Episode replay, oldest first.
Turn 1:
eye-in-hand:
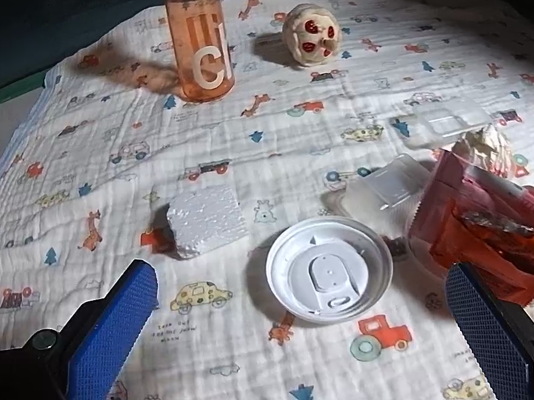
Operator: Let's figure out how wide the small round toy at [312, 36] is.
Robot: 82 mm
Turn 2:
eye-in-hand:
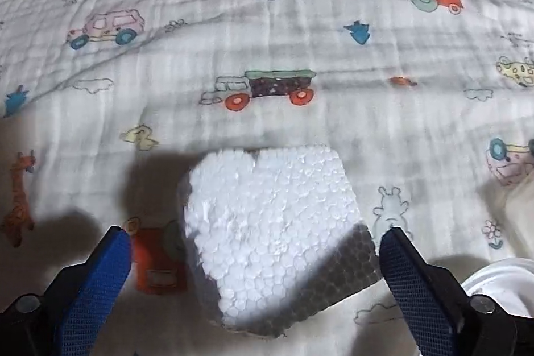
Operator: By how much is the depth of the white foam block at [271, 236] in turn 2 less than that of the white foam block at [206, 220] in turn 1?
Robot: 175 mm
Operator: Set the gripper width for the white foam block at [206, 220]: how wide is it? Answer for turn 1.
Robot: 63 mm
